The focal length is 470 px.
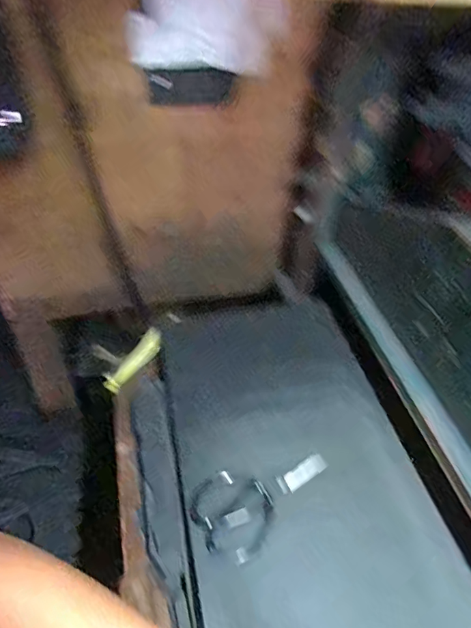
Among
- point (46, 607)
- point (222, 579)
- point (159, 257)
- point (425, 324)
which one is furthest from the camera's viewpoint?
point (159, 257)

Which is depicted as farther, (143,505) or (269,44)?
(269,44)

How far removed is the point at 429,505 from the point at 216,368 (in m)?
0.37

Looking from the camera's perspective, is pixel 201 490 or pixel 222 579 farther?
pixel 201 490

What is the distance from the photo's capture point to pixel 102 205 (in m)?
1.04

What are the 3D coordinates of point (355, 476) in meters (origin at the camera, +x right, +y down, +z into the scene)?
(0.158, 0.215, 0.619)

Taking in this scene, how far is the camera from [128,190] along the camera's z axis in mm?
1047

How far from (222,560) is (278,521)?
82 millimetres

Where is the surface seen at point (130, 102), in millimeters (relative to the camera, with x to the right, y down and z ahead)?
(-192, -389, 859)

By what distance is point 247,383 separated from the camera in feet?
2.49

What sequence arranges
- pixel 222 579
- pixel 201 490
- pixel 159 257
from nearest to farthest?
pixel 222 579 → pixel 201 490 → pixel 159 257

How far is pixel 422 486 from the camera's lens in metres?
0.61

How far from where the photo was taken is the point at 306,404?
2.346 feet

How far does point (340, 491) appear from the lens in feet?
1.99

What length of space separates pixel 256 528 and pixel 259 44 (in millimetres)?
782

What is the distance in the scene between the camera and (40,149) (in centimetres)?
90.4

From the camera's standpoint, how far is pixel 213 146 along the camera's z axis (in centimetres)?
99.9

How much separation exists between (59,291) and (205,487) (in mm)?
726

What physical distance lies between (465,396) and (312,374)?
0.24m

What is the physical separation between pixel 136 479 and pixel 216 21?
2.417 feet

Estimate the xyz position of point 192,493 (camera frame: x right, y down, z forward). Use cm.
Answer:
(-5.6, 23.3, 60.8)

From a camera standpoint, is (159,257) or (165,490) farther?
(159,257)

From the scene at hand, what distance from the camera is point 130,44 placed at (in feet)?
2.47
